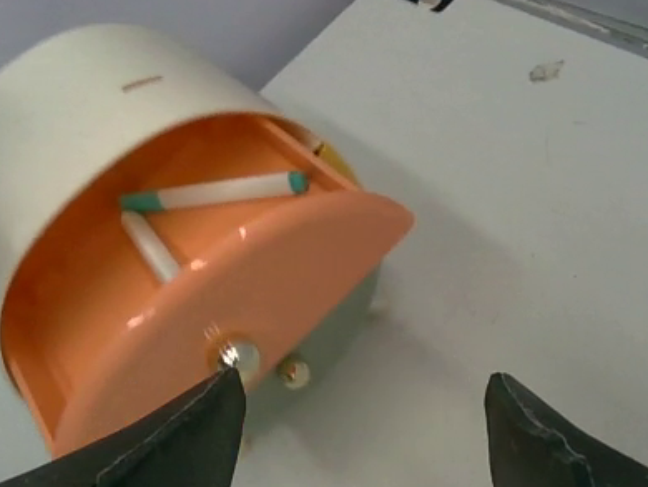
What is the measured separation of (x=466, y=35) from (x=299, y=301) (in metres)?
0.441

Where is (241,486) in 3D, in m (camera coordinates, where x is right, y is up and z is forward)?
(-0.063, -0.184, 0.485)

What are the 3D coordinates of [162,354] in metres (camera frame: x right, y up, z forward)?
(-0.067, -0.046, 0.274)

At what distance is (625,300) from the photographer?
0.433 m

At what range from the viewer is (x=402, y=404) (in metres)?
0.463

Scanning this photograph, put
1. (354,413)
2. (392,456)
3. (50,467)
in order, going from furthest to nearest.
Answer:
(354,413) > (392,456) > (50,467)

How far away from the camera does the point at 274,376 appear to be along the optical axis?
0.478 metres

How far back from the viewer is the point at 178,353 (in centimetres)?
27.8

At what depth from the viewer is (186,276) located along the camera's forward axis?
0.266 metres

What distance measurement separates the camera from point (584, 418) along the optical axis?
401 mm

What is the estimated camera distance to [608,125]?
52.0 cm

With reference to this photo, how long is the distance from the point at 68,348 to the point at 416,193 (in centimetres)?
31.3

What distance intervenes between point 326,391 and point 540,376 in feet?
0.537

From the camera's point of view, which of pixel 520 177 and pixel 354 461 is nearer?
pixel 354 461

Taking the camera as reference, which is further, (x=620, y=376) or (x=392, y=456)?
(x=392, y=456)

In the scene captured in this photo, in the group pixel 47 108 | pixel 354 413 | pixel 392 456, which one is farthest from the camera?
pixel 354 413

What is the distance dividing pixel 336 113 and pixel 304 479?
14.34 inches

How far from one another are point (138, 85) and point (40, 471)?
0.309 meters

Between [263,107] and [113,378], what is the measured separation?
168 mm

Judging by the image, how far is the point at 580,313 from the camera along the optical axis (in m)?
0.442

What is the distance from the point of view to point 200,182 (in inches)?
15.44

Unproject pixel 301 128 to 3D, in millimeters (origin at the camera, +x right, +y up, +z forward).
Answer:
(-12, 62, 372)

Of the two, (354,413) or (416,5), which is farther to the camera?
(416,5)
